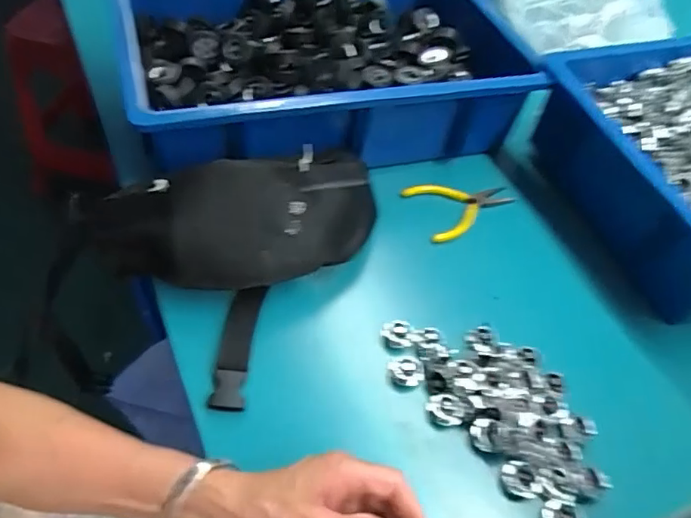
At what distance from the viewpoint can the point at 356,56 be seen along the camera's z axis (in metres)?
0.664

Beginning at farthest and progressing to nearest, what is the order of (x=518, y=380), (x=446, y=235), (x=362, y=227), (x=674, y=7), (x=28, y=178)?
(x=28, y=178) > (x=674, y=7) > (x=446, y=235) > (x=362, y=227) > (x=518, y=380)

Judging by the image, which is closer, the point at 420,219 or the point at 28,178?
the point at 420,219

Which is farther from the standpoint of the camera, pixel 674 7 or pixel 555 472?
pixel 674 7

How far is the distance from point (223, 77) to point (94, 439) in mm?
404

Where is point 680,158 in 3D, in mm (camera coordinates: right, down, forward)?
(360, -109, 602)

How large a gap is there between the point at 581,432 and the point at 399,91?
349 mm

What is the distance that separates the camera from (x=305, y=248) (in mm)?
480

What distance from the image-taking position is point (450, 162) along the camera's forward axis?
0.656 m

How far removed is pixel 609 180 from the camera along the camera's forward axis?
576 mm

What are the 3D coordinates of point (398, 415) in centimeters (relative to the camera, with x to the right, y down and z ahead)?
(4.3, 12.9, 45.2)

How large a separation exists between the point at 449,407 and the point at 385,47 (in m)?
0.462

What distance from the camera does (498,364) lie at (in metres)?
0.475

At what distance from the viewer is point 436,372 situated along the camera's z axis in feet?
1.518

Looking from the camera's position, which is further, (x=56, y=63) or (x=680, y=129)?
(x=56, y=63)

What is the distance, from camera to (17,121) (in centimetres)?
190.4

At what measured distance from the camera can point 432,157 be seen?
651 mm

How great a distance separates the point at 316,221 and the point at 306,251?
0.031 metres

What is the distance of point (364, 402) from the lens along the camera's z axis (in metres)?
0.458

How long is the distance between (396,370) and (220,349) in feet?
0.496

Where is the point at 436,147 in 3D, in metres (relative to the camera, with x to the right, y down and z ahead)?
(0.104, -0.129, 0.635)

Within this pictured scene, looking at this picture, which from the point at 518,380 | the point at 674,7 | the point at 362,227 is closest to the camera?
the point at 518,380

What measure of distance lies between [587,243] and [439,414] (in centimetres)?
28.9
